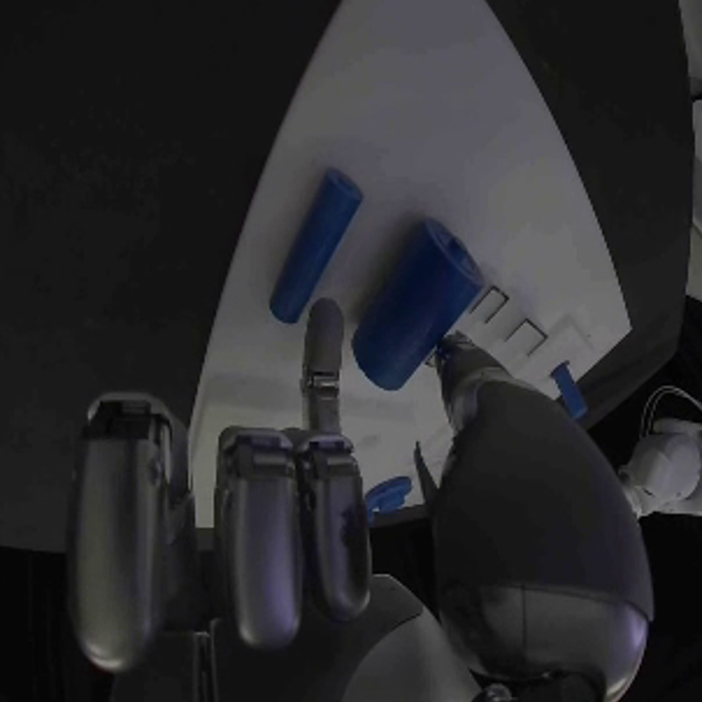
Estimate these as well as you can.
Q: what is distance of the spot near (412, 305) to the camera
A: 4.8 inches
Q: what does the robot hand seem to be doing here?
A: reaching for a blue cylinder
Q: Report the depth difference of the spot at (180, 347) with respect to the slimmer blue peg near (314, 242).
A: 1.3 inches
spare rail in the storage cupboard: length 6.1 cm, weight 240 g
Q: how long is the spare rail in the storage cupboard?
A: 6.1 cm
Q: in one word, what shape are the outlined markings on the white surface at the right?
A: rectangular
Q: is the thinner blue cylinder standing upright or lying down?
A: lying down
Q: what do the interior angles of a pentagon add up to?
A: the interior angles of a pentagon add up to 540 degrees.
